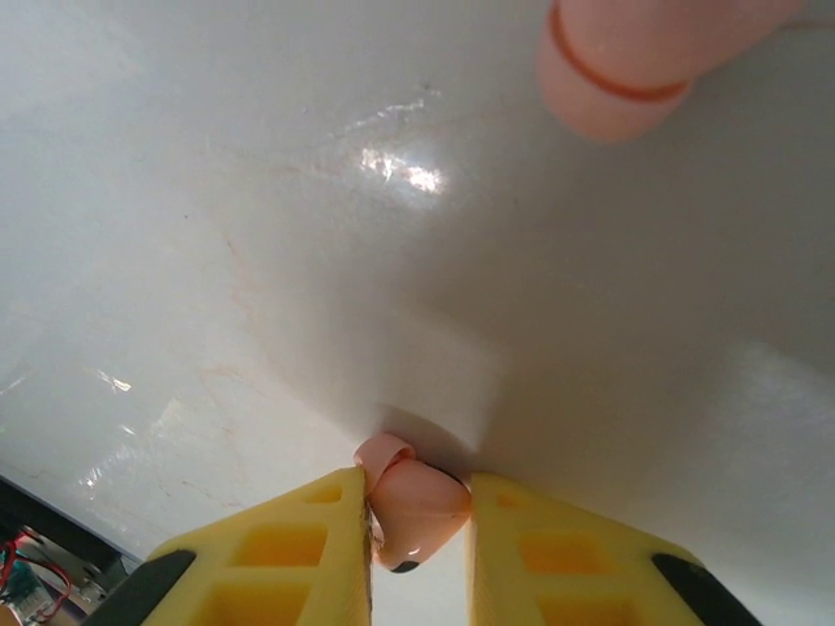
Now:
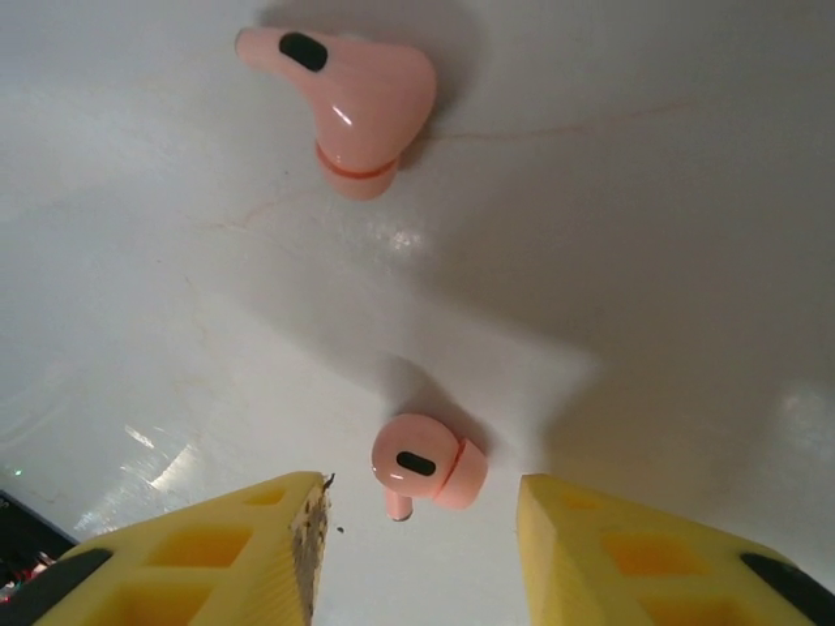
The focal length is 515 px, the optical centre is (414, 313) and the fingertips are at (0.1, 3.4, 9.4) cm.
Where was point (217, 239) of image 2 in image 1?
[285, 189]
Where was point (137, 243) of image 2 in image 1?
[153, 189]
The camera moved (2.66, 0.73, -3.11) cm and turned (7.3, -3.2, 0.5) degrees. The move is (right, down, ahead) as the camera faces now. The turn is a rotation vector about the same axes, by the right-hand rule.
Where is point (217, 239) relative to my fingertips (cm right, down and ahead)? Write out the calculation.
In image 1: (285, 189)
Lens distortion: small
Without the rotation = (285, 189) rotated by (-7.3, 3.2, -0.5) degrees = (317, 259)
Disparity in x = 317 − 217 = 100 px
Pixels from centre = 317 − 414 = -97 px
Depth = (focal length × move right − pixels from centre × move ahead) / disparity = (515 × 2.66 − (-97) × (-3.11)) / 100 = (1369.9 − 301.67) / 100 = 1068.23 / 100 = 10.7 cm
Right of the camera = (x − centre x) × depth / focal length = (217 − 414) × 10.7 / 515 = -4.1 cm
Down from the camera = (y − centre y) × depth / focal length = (239 − 313) × 10.7 / 515 = -1.5 cm
Offset = (right, down, depth) − fingertips = (-4.1, -1.5, 10.7) − (0.1, 3.4, 9.4) = (-4.2, -4.9, 1.3) cm
Between the fingers? no
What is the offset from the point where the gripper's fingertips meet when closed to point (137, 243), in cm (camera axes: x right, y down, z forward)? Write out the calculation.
In image 1: (153, 189)
Lens distortion: small
Without the rotation = (153, 189) rotated by (-7.3, 3.2, -0.5) degrees = (193, 261)
Disparity in x = 193 − 137 = 56 px
Pixels from centre = 193 − 414 = -221 px
Depth = (focal length × move right − pixels from centre × move ahead) / disparity = (515 × 2.66 − (-221) × (-3.11)) / 56 = (1369.9 − 687.31) / 56 = 682.59 / 56 = 12.2 cm
Right of the camera = (x − centre x) × depth / focal length = (137 − 414) × 12.2 / 515 = -6.6 cm
Down from the camera = (y − centre y) × depth / focal length = (243 − 313) × 12.2 / 515 = -1.7 cm
Offset = (right, down, depth) − fingertips = (-6.6, -1.7, 12.2) − (0.1, 3.4, 9.4) = (-6.7, -5.1, 2.8) cm
Between the fingers? no
